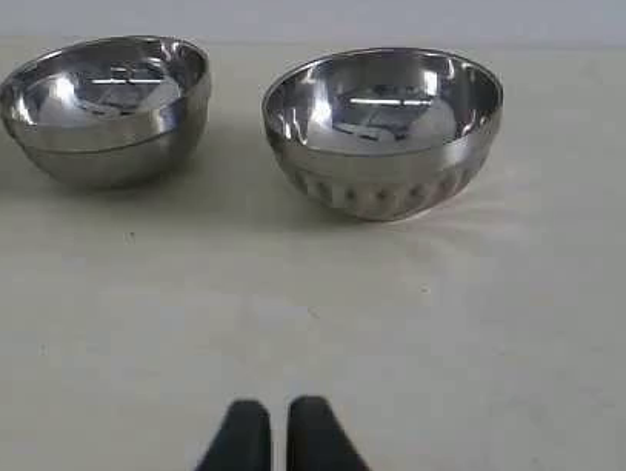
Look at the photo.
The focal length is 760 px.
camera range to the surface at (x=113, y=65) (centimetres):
54.0
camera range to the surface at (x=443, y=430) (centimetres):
32.6
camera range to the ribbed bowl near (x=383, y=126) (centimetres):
47.6
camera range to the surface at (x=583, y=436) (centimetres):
32.0
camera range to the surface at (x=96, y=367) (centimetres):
37.1
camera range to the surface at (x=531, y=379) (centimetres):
34.7
